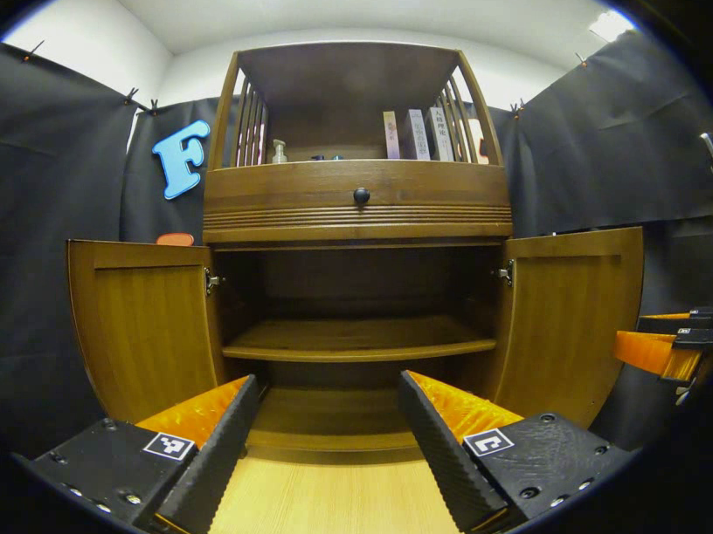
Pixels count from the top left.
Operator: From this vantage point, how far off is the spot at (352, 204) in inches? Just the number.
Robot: 16.2
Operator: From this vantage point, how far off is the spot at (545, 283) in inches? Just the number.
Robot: 13.1
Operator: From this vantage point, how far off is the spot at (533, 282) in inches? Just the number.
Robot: 14.3
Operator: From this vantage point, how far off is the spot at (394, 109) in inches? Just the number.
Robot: 29.0
